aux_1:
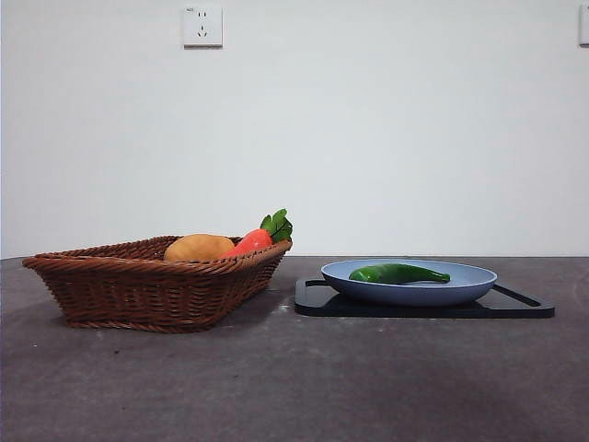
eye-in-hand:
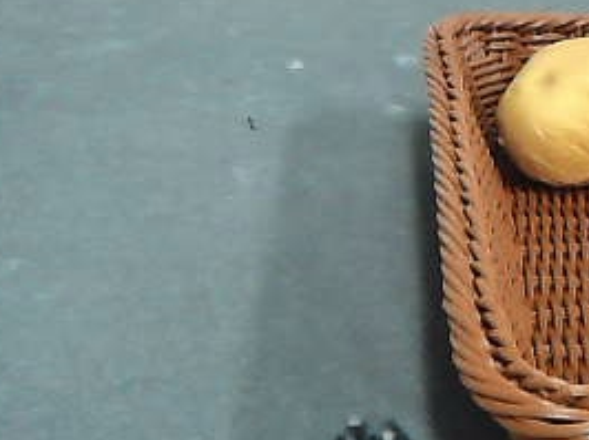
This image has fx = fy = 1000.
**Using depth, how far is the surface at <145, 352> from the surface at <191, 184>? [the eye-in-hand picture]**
approx. 4.7 inches

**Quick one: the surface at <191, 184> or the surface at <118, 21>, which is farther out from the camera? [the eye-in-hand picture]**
the surface at <118, 21>

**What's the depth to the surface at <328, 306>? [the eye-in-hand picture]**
approx. 14.5 inches

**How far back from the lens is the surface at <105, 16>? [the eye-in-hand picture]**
approx. 25.3 inches

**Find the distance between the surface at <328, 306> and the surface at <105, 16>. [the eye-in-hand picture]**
approx. 13.5 inches

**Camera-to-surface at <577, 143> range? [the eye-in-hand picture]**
approx. 15.7 inches

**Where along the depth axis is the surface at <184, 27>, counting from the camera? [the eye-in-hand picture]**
approx. 24.6 inches

